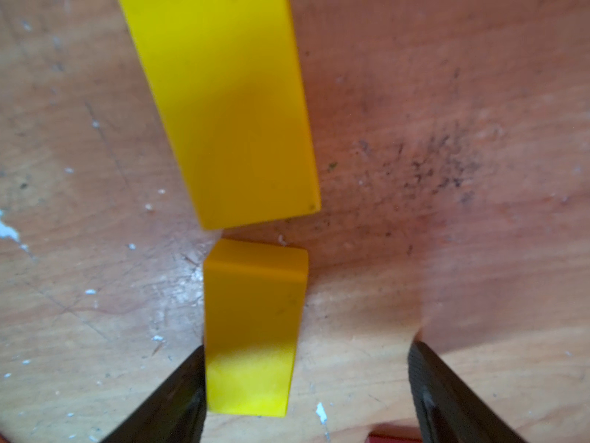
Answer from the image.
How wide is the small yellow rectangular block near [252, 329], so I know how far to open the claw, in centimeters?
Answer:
Around 2.8 cm, I'd say.
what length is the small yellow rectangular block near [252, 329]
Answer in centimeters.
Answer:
Roughly 5.7 cm.
